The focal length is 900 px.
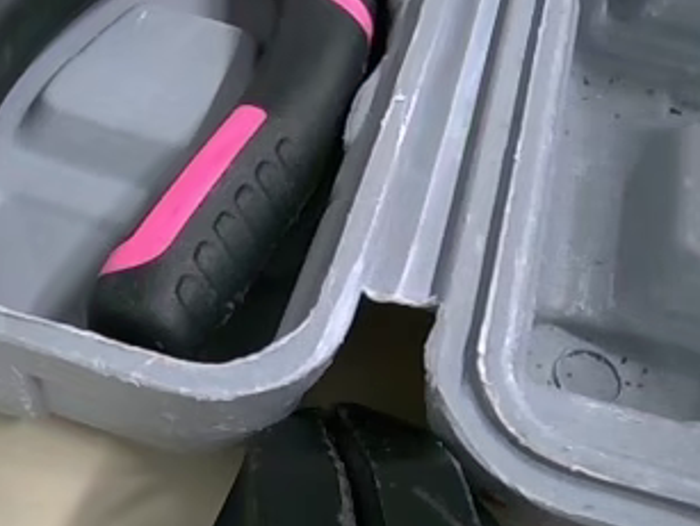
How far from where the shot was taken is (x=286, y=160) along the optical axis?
0.329ft

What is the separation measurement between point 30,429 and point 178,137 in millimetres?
39

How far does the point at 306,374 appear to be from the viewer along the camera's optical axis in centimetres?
7.9

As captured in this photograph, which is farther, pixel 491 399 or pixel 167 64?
pixel 167 64

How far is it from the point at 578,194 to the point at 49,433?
0.233ft

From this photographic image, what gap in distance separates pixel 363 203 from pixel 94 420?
36mm

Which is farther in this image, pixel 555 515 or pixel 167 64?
pixel 167 64

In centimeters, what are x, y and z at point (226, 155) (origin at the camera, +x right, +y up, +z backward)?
(-1.3, 1.1, -9.6)

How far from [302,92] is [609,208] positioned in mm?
41

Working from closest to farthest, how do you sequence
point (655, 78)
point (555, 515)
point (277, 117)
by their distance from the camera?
point (555, 515) < point (277, 117) < point (655, 78)

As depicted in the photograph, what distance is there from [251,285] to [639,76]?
0.069 meters

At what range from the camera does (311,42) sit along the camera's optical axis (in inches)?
4.49

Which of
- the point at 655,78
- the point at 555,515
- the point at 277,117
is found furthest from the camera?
the point at 655,78

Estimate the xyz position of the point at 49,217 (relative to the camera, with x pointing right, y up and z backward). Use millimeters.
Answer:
(-35, 5, -102)

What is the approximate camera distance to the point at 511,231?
0.092m

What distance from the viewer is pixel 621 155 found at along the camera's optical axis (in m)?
0.122

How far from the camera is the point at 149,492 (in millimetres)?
89

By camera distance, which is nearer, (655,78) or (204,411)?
(204,411)

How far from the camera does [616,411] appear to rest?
0.082 meters

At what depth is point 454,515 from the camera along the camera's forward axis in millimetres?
71

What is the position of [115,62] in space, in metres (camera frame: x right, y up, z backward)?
(-0.029, 0.025, -0.112)

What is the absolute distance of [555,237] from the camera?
111 mm

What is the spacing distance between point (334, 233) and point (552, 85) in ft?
0.113
